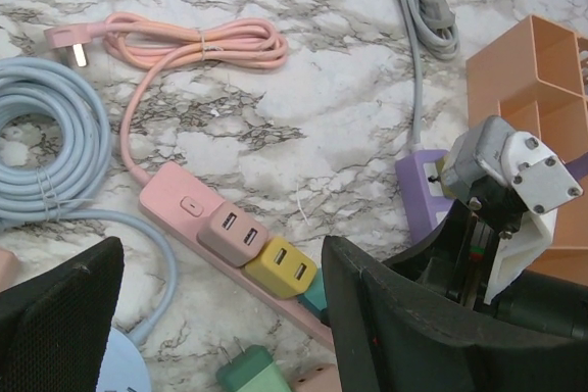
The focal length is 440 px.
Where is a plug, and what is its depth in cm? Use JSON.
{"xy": [283, 271], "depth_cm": 30.5}
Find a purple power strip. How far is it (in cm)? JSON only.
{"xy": [428, 204], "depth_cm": 41.6}
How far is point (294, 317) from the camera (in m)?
0.356
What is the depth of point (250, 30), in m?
0.430
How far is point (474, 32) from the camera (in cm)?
55.9
